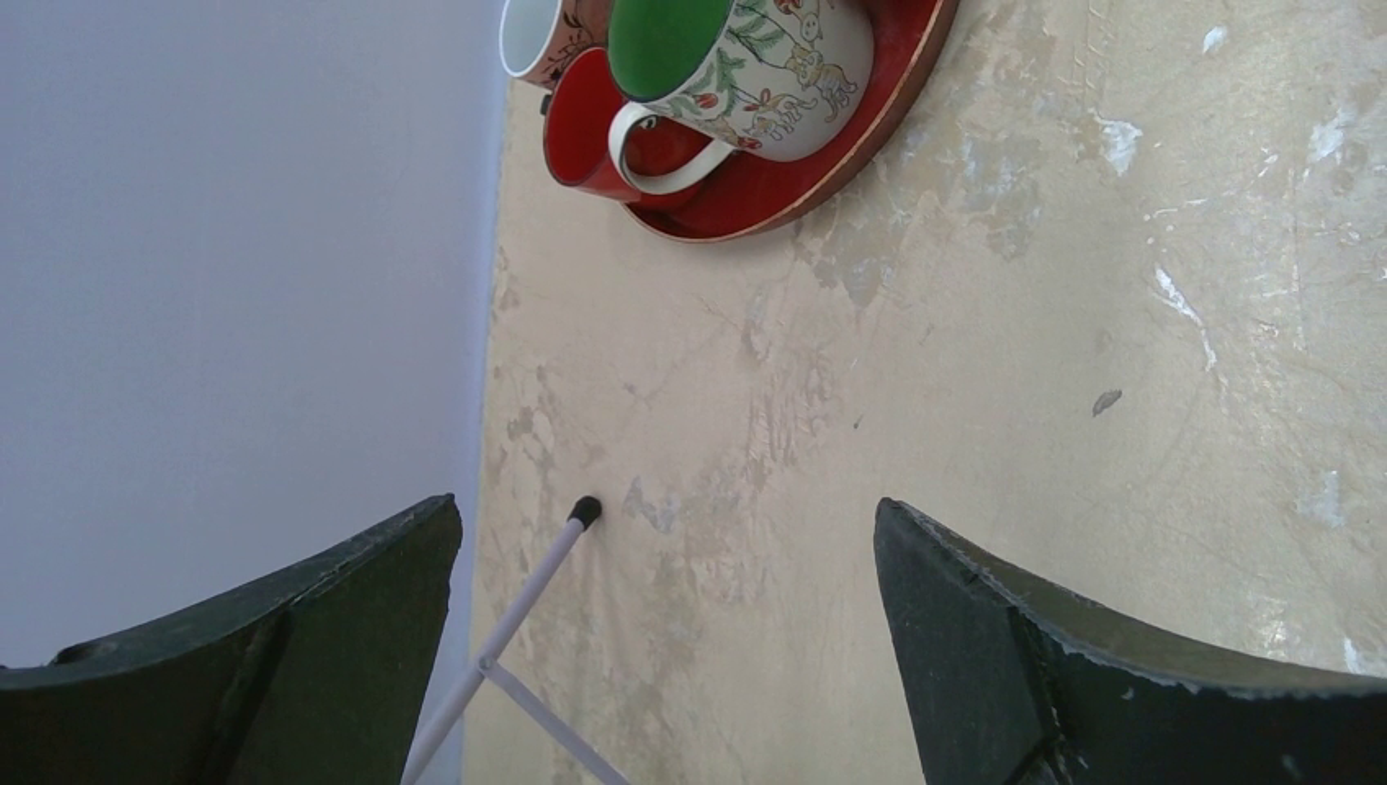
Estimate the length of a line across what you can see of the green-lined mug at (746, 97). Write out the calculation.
Real size ≈ 12.9 cm
Endpoints: (627, 97), (861, 97)
Apparent size = 861 - 627 = 234 px
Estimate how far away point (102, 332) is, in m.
0.528
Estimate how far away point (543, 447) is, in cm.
61.4
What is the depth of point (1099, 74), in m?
0.307
